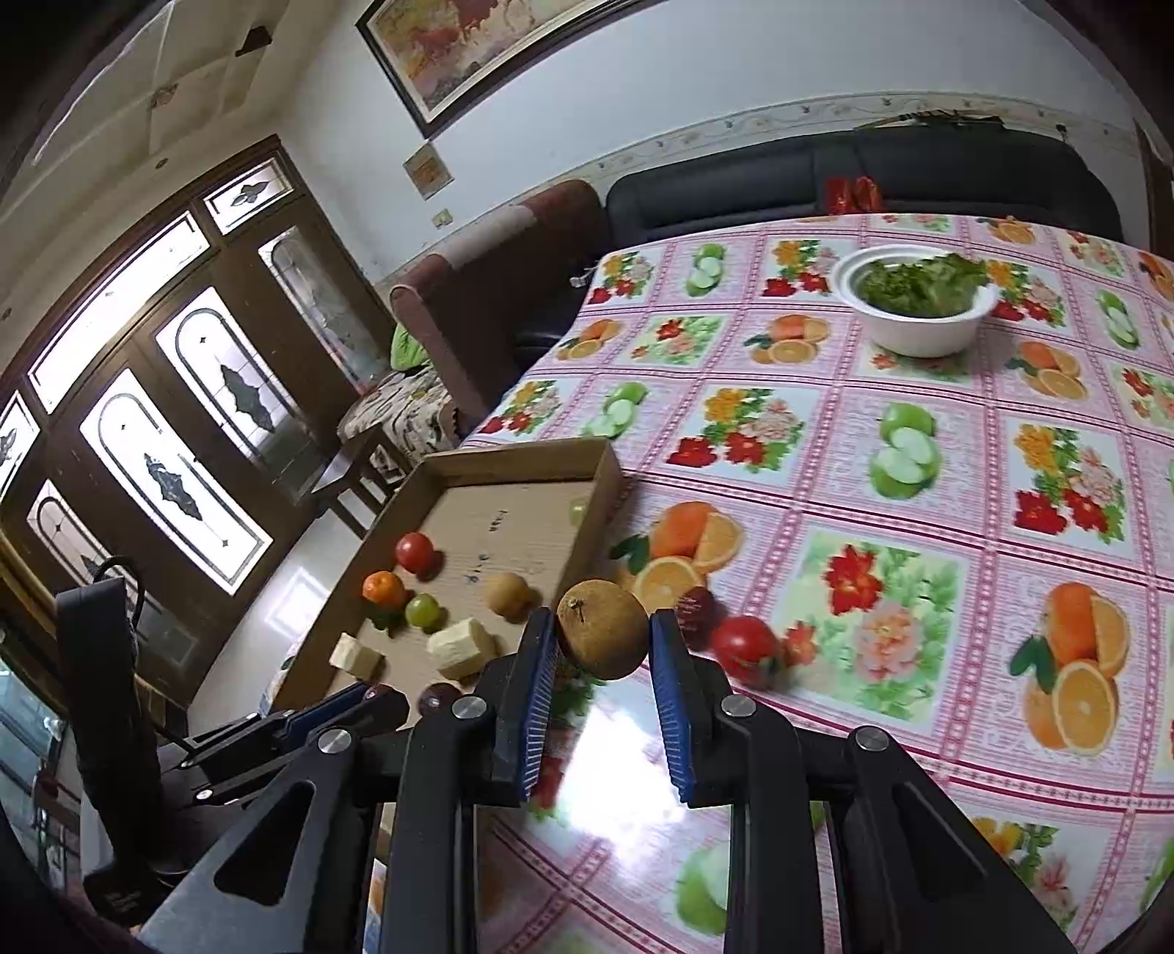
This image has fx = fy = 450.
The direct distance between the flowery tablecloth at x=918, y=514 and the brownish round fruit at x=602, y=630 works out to 21 cm.
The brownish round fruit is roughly 3 cm across.
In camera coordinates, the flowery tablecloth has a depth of 21 cm.
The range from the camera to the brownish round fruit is 11 cm.
